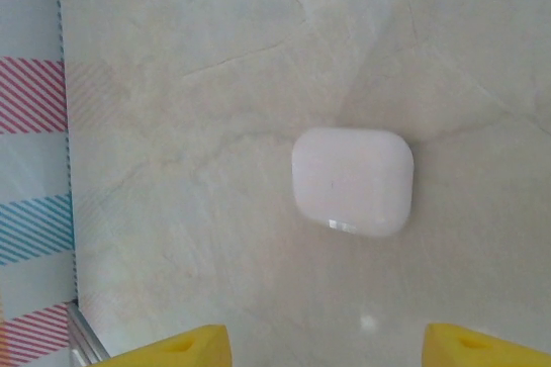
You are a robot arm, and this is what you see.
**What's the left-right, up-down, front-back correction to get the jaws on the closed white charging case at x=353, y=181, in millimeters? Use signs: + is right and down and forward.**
(+12, -7, +79)

